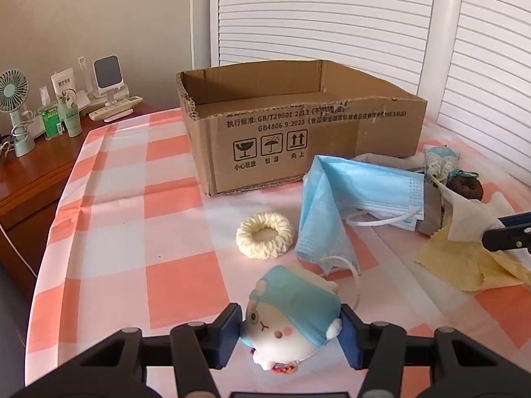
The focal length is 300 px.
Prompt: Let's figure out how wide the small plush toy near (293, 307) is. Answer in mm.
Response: About 38 mm, judging by the image.

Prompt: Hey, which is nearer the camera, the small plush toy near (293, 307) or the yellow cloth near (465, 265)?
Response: It looks like the small plush toy is nearer.

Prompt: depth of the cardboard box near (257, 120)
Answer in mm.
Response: The cardboard box near (257, 120) sits about 227 mm away.

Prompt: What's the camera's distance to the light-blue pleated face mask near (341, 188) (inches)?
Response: 9.1 in from the camera.

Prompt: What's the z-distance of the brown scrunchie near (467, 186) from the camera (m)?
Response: 0.282 m or so.

